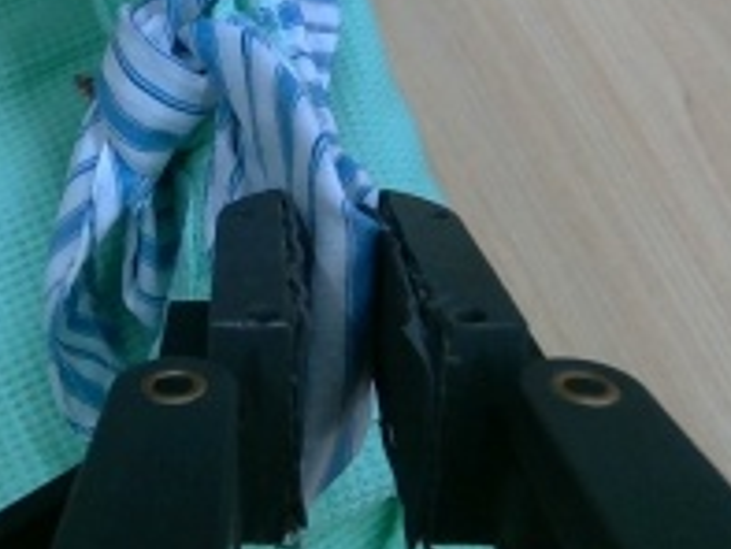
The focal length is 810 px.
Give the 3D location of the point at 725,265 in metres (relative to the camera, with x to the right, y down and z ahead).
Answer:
(0.092, -0.003, 0.221)

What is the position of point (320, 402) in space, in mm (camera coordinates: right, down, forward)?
(-5, 14, 92)

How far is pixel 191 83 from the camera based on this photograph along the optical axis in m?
0.095

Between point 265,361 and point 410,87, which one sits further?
point 410,87

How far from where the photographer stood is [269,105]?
9.3 cm

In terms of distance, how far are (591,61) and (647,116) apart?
21 mm

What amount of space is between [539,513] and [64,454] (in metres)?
0.098

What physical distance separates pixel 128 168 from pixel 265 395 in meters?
0.041

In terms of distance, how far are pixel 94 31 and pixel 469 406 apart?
129mm

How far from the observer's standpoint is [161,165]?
10.3 cm

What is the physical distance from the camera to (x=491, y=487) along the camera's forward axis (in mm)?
79

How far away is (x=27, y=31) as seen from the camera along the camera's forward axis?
160 mm

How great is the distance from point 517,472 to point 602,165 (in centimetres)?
15.7

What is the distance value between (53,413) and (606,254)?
0.136 m

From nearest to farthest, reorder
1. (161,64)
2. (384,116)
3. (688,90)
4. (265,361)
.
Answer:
(265,361) < (161,64) < (384,116) < (688,90)

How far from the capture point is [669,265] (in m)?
0.215

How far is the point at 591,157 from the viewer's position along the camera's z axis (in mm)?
216

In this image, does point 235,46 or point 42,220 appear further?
point 42,220

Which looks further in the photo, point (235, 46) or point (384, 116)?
point (384, 116)

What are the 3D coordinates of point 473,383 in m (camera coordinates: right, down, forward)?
(0.010, 0.010, 0.077)

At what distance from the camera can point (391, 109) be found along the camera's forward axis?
187 mm

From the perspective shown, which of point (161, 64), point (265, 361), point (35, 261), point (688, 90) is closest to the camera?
point (265, 361)

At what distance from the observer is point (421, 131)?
0.198 meters
